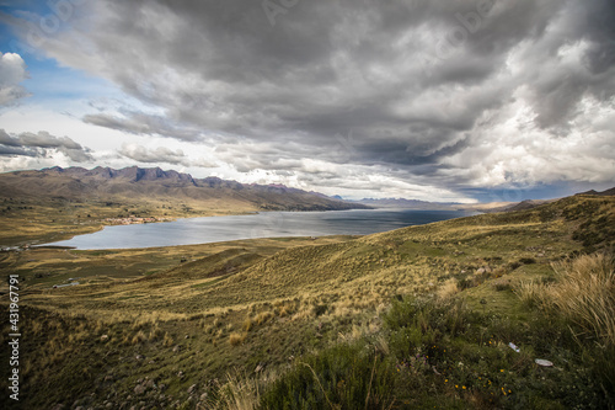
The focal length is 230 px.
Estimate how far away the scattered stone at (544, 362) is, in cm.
357.8
